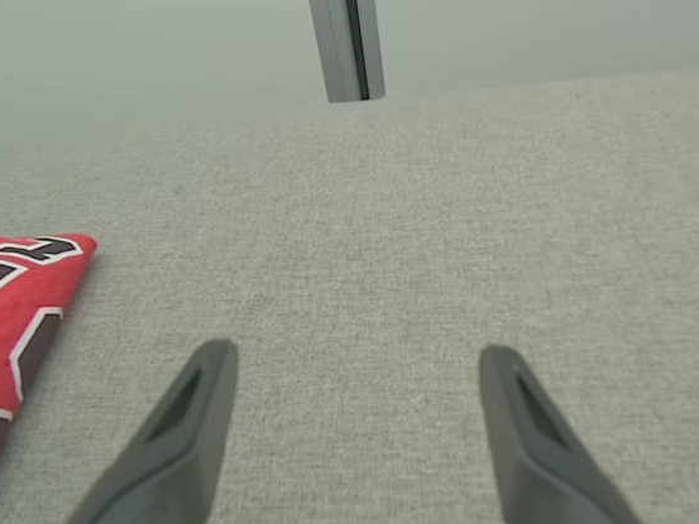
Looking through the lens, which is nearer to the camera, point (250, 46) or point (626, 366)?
point (626, 366)

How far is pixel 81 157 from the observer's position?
390mm

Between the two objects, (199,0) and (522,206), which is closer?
(522,206)

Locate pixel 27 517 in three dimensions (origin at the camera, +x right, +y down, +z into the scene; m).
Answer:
(-0.092, 0.072, 0.170)

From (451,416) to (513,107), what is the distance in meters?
0.231

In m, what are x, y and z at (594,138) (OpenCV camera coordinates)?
(0.117, -0.059, 0.300)

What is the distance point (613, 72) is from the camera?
0.645m

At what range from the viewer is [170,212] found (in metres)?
0.299

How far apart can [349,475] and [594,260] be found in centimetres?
11.9

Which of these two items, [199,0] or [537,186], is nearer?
[537,186]

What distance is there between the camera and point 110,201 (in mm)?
321

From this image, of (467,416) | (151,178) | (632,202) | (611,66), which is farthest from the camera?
(611,66)

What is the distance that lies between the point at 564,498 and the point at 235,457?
0.395ft

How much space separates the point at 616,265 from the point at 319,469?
12.7 cm

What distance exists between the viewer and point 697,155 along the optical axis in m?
0.273

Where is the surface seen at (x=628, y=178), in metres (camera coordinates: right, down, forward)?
(0.118, -0.035, 0.263)

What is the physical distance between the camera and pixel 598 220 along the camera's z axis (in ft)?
0.789

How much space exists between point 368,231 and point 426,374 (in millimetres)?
84

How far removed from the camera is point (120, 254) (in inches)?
10.77

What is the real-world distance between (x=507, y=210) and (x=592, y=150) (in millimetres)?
65

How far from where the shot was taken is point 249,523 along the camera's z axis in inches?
6.22

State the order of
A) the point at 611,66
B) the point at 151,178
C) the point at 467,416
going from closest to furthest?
the point at 467,416 → the point at 151,178 → the point at 611,66

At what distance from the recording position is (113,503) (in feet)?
0.246
